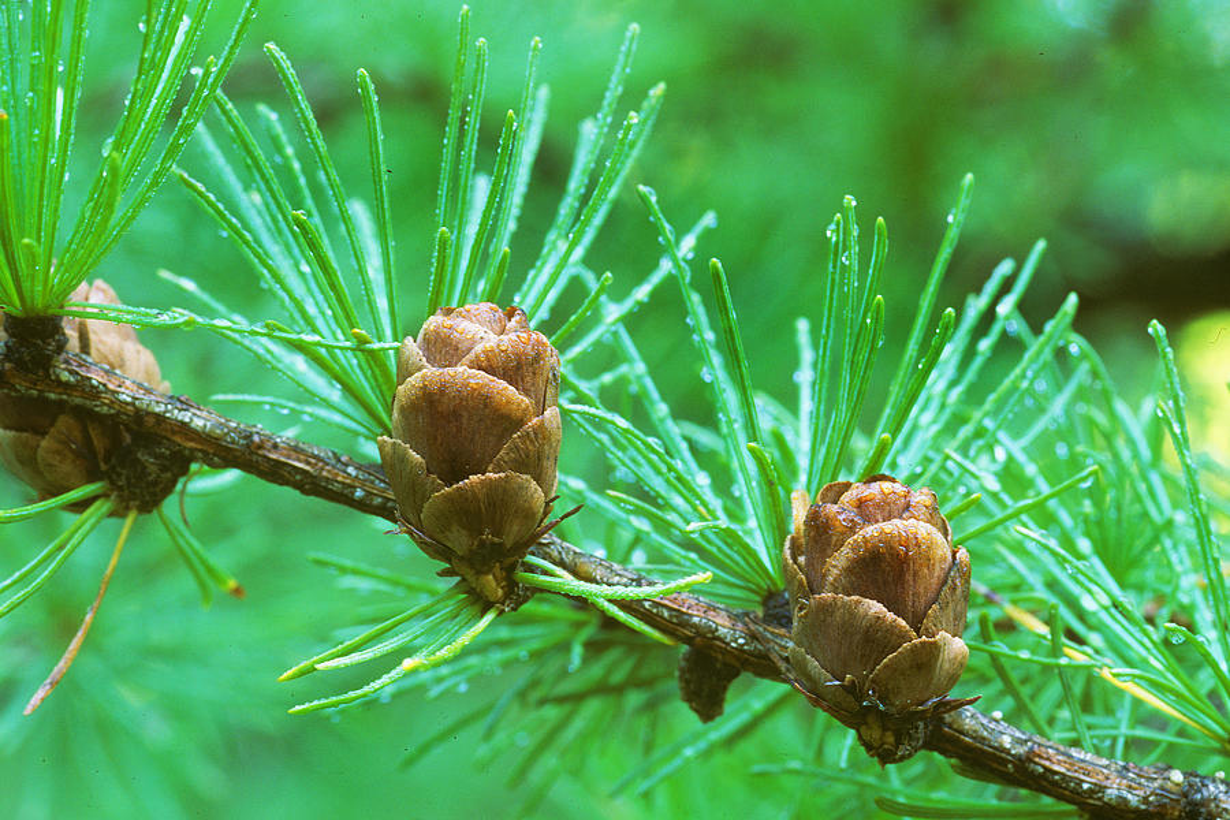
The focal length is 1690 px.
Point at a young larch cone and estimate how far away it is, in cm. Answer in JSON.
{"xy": [476, 442], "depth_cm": 9.2}
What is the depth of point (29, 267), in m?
0.092
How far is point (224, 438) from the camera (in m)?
0.099
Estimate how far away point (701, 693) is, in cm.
10.9
